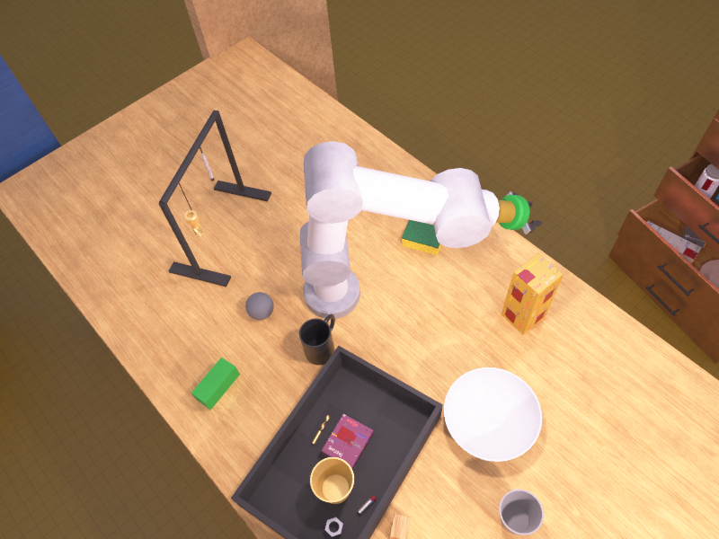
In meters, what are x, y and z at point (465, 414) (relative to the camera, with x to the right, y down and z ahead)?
(0.228, 0.313, 1.337)

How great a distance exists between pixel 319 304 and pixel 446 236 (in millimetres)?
424

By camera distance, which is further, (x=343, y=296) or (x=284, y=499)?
(x=343, y=296)

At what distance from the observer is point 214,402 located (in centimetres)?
137.8

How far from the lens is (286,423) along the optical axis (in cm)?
127.7

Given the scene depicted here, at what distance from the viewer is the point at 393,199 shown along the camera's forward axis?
1.138 m

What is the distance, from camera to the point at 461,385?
1.341 meters

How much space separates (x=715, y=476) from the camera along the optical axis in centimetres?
124.7

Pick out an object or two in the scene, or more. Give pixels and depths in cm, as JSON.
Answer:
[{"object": "mug", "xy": [316, 337], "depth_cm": 145.0}, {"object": "cup", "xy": [520, 512], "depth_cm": 122.8}, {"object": "ball", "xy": [259, 305], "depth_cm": 144.3}, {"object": "nut", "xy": [328, 527], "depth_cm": 121.8}]

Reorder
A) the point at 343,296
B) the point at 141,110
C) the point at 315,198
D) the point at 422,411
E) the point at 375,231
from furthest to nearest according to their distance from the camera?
the point at 141,110 > the point at 375,231 > the point at 343,296 > the point at 422,411 > the point at 315,198

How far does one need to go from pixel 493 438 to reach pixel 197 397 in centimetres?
64.3

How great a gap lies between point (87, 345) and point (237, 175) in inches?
51.71

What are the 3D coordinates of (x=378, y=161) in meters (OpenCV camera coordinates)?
(0.054, -0.304, 1.740)

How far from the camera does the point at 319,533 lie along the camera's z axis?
122.9cm

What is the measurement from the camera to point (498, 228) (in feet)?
5.237

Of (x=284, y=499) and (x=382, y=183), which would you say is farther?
(x=284, y=499)

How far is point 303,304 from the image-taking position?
1509 millimetres

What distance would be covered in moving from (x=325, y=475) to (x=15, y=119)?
4.307 feet
